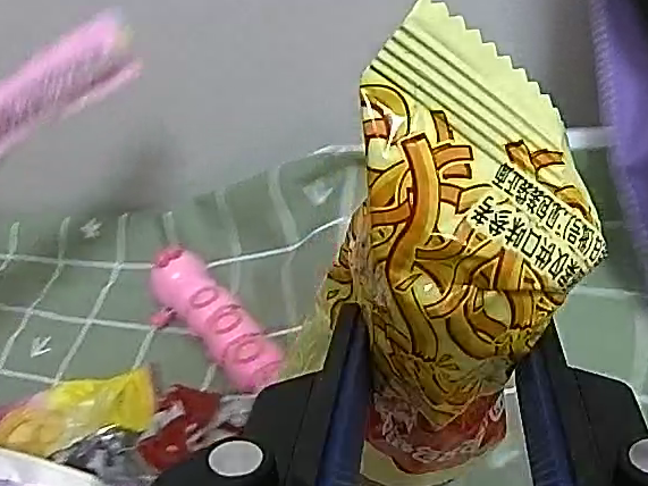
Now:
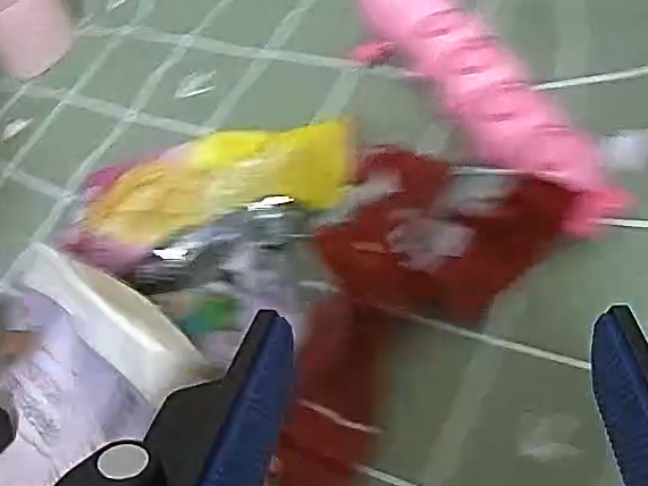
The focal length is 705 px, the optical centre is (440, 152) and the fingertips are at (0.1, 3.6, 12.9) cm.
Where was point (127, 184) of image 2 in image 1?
[10, 422]
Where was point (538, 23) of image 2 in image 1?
[268, 290]
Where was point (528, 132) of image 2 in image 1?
[265, 368]
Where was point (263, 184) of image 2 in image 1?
[101, 417]
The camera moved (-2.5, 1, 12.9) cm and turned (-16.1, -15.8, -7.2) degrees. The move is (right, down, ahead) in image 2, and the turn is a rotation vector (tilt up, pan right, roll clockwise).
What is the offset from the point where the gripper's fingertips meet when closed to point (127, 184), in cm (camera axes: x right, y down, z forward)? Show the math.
Match in image 1: (10, 422)
Lens distortion: too large to triangulate
Depth by eye ~ 24.8 cm
Right of the camera ~ -11.9 cm
Down from the camera ~ 1.2 cm
From the fingertips = (right, down, depth) - fingertips = (-11.9, 1.2, 24.8) - (0.1, 3.6, 12.9) = (-12.0, -2.4, 11.9) cm
Would the fingertips close on that exact spot? no
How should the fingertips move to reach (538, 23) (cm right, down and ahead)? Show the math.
Match in image 1: (268, 290)
Lens distortion: too large to triangulate
Depth by eye ~ 26.4 cm
Right of the camera = (x - centre x) * depth / focal length = (538 - 440) * 26.4 / 705 = 3.7 cm
Down from the camera = (y - centre y) * depth / focal length = (23 - 152) * 26.4 / 705 = -4.8 cm
From the fingertips = (right, down, depth) - fingertips = (3.7, -4.8, 26.4) - (0.1, 3.6, 12.9) = (3.6, -8.4, 13.5) cm
Would the fingertips close on that exact spot? no
